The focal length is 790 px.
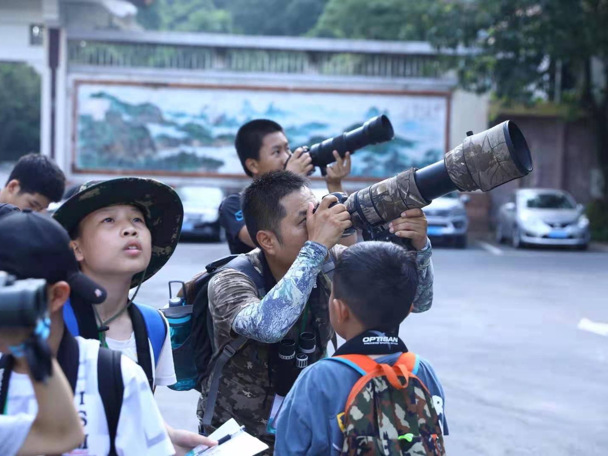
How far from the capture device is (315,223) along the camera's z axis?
7.93 ft

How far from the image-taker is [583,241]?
15.8 metres

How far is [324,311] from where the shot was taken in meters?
2.66

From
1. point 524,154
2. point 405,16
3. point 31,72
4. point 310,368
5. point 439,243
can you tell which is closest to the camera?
point 310,368

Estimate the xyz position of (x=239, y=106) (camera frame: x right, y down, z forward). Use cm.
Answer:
(-157, -296, 1920)

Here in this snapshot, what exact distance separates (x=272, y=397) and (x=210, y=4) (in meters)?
38.8

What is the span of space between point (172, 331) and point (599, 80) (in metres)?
21.6

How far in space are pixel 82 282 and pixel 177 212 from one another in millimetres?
792

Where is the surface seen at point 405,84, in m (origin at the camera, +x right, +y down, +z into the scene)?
(2.49, -3.50, 19.30)

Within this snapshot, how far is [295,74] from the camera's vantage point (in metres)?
19.3

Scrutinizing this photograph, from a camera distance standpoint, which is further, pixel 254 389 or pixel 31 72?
pixel 31 72

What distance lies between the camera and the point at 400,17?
2468 cm

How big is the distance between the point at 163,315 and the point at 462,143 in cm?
105

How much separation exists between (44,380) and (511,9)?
16.8 metres

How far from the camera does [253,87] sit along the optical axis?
19.2 m

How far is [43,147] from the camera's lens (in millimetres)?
18884

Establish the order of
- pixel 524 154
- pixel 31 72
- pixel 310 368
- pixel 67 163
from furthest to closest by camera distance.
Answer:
1. pixel 31 72
2. pixel 67 163
3. pixel 524 154
4. pixel 310 368

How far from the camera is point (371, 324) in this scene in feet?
6.63

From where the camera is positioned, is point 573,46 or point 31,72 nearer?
point 573,46

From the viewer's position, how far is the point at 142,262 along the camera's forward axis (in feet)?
7.23

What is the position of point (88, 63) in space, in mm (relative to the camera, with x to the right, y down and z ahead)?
(-5224, -3975, 19151)

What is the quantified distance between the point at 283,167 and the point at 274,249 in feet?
4.21

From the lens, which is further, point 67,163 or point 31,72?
point 31,72
